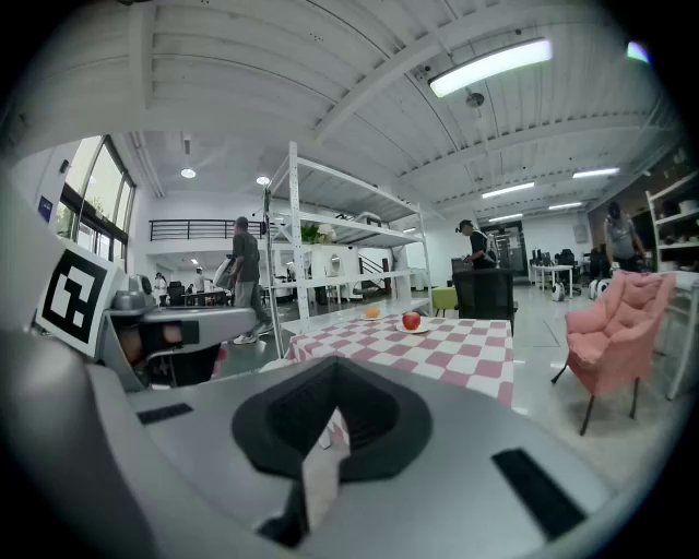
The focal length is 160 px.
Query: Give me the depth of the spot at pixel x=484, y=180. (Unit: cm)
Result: Approximately 271.4 cm.
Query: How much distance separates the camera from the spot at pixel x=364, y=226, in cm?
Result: Approximately 132.4 cm.
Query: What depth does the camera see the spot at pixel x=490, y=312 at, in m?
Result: Approximately 1.065 m.
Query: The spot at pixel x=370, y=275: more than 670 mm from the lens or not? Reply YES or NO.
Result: YES.
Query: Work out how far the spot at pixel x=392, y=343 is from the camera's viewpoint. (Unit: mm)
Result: Approximately 577 mm.
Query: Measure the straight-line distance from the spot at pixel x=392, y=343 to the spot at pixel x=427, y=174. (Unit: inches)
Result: Approximately 121.0 in.
